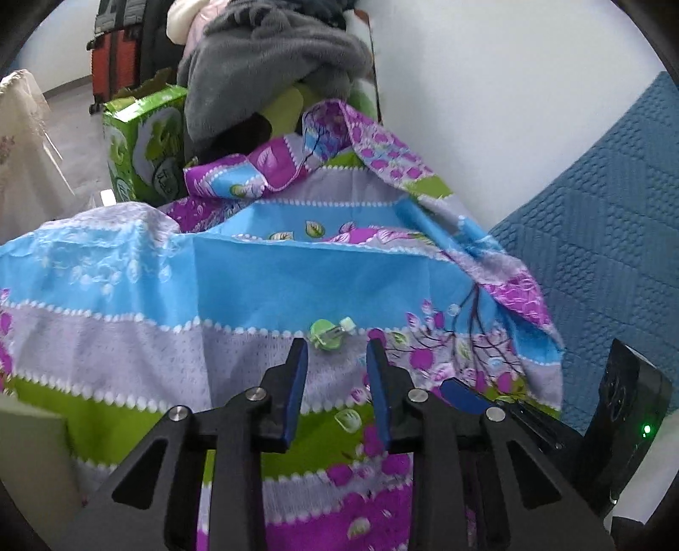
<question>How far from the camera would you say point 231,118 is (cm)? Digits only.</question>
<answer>34.4</answer>
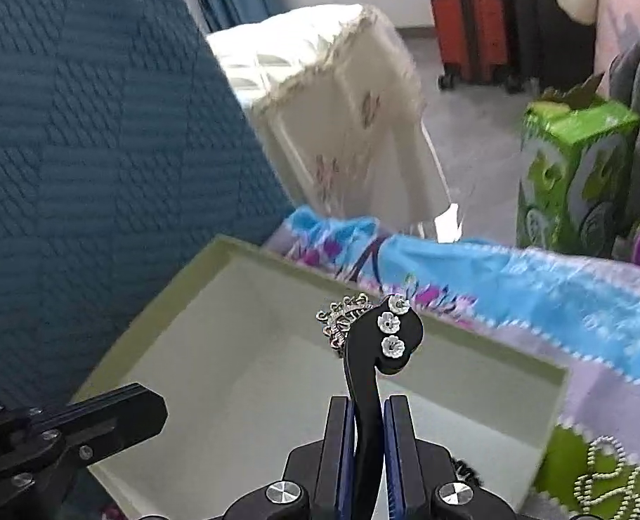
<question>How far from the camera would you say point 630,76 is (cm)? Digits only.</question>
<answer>53.6</answer>
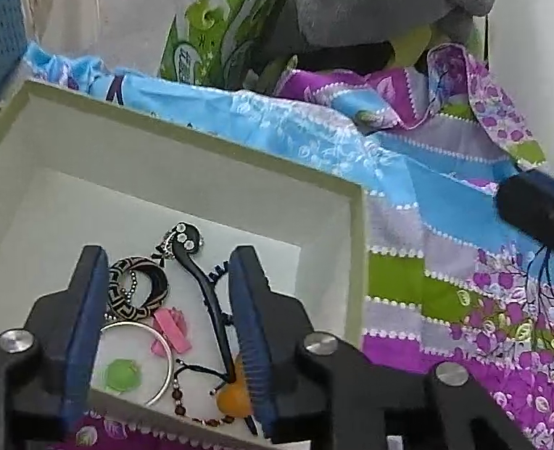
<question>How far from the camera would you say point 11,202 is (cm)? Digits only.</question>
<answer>28.8</answer>
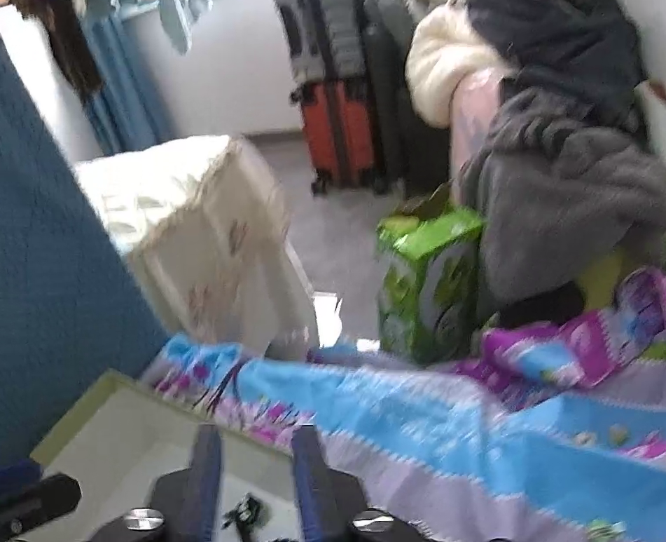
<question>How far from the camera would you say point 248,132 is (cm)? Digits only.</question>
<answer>228.1</answer>
